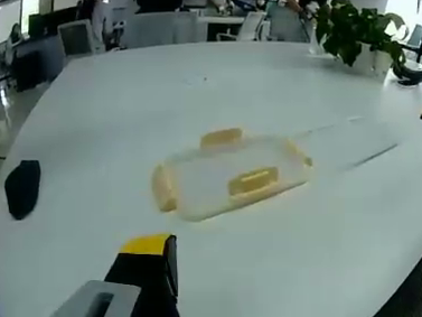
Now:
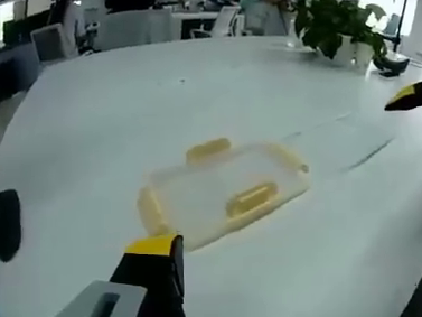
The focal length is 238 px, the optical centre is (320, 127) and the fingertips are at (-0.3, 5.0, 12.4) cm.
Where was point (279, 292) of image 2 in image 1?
[269, 266]
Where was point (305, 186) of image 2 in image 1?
[308, 177]
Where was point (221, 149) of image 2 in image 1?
[232, 138]
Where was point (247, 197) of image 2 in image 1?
[249, 178]
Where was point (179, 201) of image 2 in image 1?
[189, 180]
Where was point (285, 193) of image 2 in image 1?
[288, 180]
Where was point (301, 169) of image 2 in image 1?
[306, 163]
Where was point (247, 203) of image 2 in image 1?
[249, 183]
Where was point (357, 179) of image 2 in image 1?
[360, 175]
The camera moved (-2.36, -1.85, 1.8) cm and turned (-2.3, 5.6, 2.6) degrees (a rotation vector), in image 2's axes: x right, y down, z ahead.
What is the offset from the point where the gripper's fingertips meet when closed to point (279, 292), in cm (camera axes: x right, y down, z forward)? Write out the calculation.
In image 1: (269, 266)
Lens distortion: too large to triangulate
Depth by eye ≈ 15.8 cm
Right of the camera ≈ -3.4 cm
Down from the camera ≈ 13.6 cm
Offset = (right, down, depth) - fingertips = (-3.4, 13.6, 15.8) - (-0.3, 5.0, 12.4) = (-3.1, 8.6, 3.4) cm
Is that point where the fingertips would close? no
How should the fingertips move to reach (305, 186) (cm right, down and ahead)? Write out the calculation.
In image 1: (308, 177)
Lens distortion: small
Without the rotation = (308, 177) rotated by (2.3, -5.6, -2.6) degrees = (287, 169)
Shift in x = 287 - 305 = -18 px
Pixels from centre = 287 - 320 = -33 px
Depth = (focal length · move right - pixels from centre · move ahead) / shift = (238 · (-2.36) - (-33) · 1.8) / (-18) = (-561.68 - (-59.4)) / (-18) = -502.28 / (-18) = 27.9 cm
Right of the camera ≈ -1.9 cm
Down from the camera ≈ 7.1 cm
Offset = (right, down, depth) - fingertips = (-1.9, 7.1, 27.9) - (-0.3, 5.0, 12.4) = (-1.6, 2.1, 15.5) cm
Is that point where the fingertips would close? no
